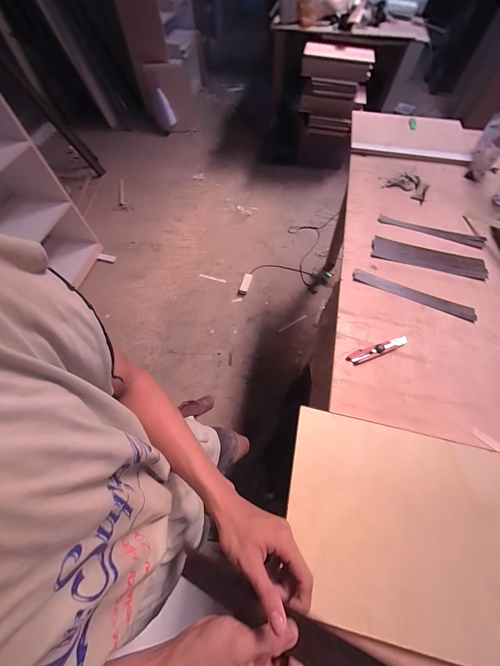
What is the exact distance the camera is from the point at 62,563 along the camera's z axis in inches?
7.49

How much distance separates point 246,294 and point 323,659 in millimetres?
1586

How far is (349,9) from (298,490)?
2.612 m

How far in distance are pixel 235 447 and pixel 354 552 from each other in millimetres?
369

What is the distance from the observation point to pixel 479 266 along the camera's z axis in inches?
29.62

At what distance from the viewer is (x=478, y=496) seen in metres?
0.490

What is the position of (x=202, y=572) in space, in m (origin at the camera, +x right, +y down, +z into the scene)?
(-0.063, 0.319, 0.326)

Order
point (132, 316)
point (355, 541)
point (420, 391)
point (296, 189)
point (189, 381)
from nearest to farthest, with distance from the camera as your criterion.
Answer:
point (355, 541)
point (420, 391)
point (189, 381)
point (132, 316)
point (296, 189)

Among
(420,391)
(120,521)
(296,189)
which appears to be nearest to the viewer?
(120,521)

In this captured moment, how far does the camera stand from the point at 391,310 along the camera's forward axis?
685 mm

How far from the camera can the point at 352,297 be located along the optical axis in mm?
703

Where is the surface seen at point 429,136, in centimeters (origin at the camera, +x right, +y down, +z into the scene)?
(77.0, -84.3, 105.0)

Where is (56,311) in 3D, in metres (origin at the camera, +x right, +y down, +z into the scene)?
(-0.154, -0.017, 0.195)

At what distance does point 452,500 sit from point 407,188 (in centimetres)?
98.6

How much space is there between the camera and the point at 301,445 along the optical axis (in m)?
0.523

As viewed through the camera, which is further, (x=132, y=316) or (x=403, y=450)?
(x=132, y=316)

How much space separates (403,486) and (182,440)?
0.458 m

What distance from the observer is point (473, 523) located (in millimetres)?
474

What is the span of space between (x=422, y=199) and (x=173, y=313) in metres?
1.407

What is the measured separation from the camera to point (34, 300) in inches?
7.03

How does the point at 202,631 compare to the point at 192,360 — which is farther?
the point at 192,360

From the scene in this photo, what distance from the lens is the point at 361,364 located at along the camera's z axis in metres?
0.614

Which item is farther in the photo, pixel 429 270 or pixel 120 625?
pixel 429 270
